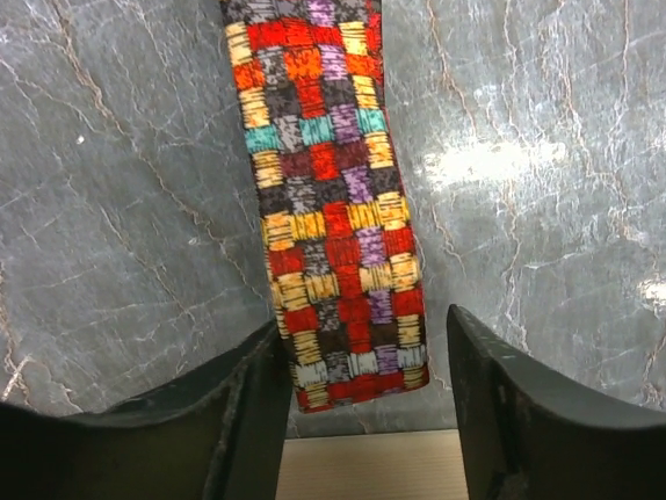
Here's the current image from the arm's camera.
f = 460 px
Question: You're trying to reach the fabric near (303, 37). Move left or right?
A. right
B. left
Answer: B

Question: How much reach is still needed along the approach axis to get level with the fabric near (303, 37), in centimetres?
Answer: 2.1 centimetres.

